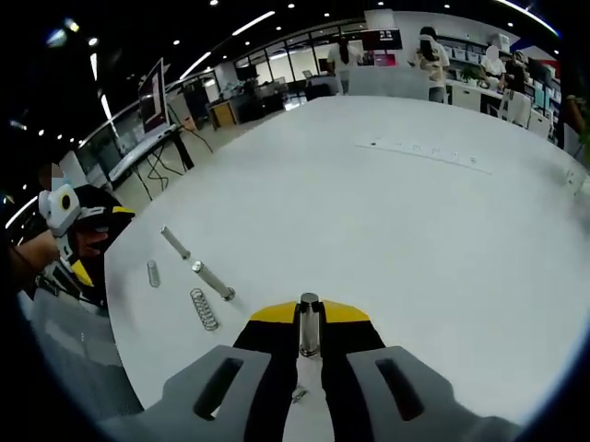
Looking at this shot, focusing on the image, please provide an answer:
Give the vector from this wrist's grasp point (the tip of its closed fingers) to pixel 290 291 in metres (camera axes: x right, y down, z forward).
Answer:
(-0.015, 0.009, 0.056)

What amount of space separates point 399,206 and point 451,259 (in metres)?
0.10

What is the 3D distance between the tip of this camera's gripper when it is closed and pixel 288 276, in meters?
0.07

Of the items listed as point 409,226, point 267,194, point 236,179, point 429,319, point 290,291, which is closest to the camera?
point 429,319

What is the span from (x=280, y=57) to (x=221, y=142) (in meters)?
3.27

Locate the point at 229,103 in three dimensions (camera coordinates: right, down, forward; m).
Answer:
(-1.709, -2.678, 3.756)

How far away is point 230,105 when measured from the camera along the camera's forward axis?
3780 millimetres

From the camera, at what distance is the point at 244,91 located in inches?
152.01

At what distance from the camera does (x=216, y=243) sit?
0.26 meters

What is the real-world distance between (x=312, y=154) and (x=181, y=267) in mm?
325

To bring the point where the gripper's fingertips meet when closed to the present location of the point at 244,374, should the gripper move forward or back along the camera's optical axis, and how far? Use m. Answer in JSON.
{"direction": "back", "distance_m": 0.081}

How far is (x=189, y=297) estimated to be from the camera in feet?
0.64

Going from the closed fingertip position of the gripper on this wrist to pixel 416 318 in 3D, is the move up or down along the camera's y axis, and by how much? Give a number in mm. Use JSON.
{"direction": "down", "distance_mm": 23}

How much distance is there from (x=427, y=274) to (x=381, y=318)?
63mm

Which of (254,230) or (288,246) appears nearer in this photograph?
(288,246)

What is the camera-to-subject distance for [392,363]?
0.158 feet

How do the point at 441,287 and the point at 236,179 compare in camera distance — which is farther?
the point at 236,179

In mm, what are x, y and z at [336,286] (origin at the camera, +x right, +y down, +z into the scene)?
(32, 64, 174)

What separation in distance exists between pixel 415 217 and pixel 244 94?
16.244ft

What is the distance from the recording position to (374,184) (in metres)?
0.28

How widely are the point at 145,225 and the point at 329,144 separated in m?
0.49

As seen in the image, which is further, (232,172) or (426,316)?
(232,172)

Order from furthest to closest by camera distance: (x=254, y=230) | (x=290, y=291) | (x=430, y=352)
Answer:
(x=254, y=230) > (x=290, y=291) > (x=430, y=352)

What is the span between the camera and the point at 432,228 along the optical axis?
7.53 inches

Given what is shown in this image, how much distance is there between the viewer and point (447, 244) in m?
0.17

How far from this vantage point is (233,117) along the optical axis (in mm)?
3972

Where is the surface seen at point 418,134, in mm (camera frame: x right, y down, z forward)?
(280, -203, 383)
